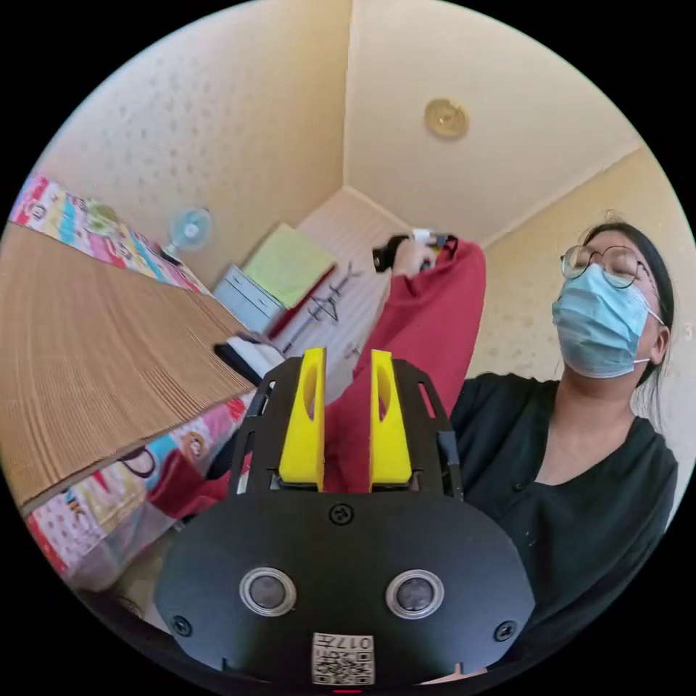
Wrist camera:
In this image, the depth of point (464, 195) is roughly 1.74 metres.
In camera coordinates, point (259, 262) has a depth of 2.50 metres.
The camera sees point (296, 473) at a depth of 0.06 metres.
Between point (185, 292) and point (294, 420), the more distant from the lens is point (185, 292).
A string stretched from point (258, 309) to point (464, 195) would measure 2.86 metres.
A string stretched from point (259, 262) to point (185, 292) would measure 1.77 metres.
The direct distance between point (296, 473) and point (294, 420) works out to 0.02 metres.
